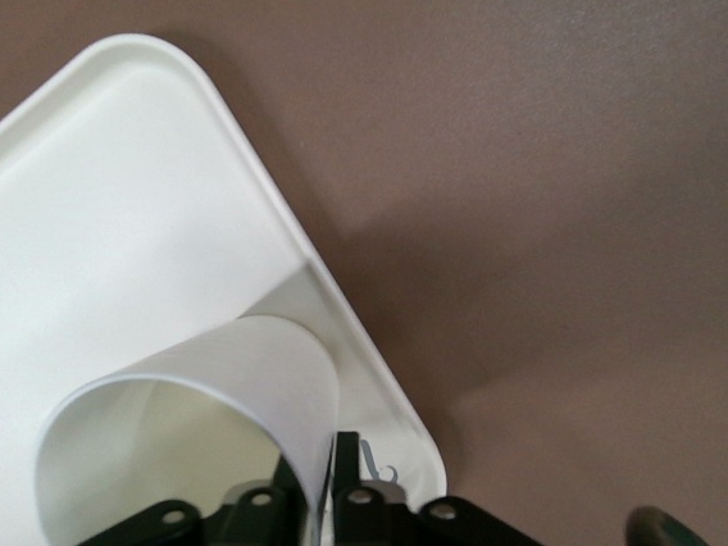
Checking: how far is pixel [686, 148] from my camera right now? Somewhere near 6.5 inches.
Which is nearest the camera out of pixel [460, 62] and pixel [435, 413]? The nearer one is pixel [460, 62].
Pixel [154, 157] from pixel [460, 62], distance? Roughly 4.6 inches in a straight line.
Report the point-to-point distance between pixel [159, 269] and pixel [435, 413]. roughly 4.9 inches
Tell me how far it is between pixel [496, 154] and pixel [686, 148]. About 2.4 inches apart.
